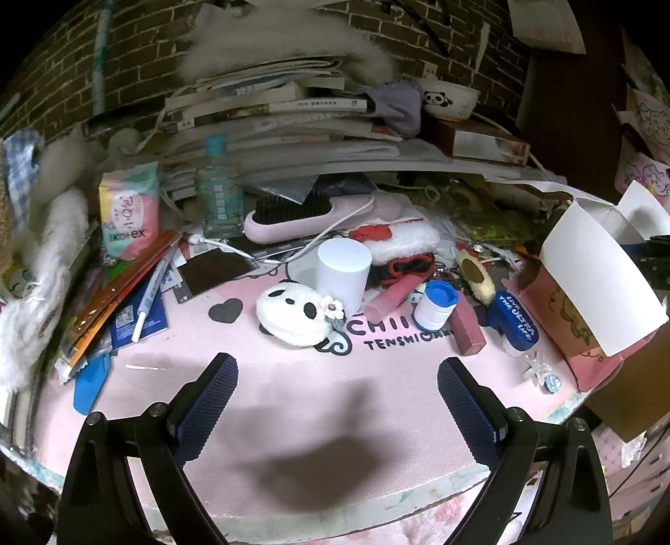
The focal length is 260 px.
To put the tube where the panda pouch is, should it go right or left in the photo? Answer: Left
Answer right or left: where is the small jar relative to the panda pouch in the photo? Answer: Right
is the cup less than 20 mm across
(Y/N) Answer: N
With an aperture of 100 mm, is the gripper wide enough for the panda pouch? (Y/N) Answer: Y
